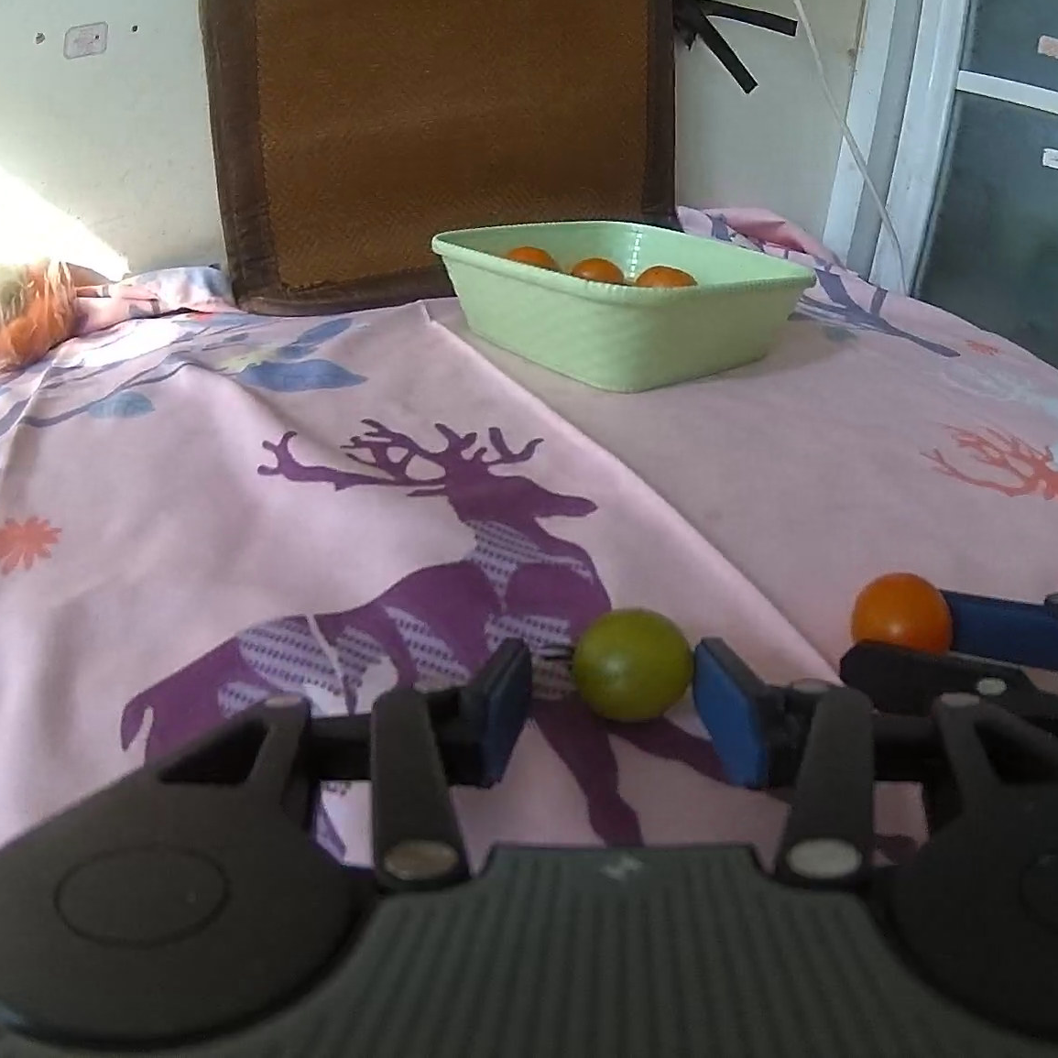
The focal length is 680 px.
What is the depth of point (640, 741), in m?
0.152
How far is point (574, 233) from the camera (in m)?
0.425
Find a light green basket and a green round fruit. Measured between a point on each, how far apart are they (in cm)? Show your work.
Light green basket: at (625, 326), depth ≈ 28.0 cm
Green round fruit: at (631, 662), depth ≈ 14.1 cm
Difference across the image ≈ 10.6 cm
Depth difference = 28.0 − 14.1 = 13.9 cm
Distance = √(difference across the image² + depth difference²) = √(10.6² + 13.9²) = 17.5 cm
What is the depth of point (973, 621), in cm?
17.5
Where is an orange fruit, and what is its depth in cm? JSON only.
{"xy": [901, 612], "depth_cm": 17.1}
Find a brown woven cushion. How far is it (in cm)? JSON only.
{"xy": [441, 88], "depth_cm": 43.1}
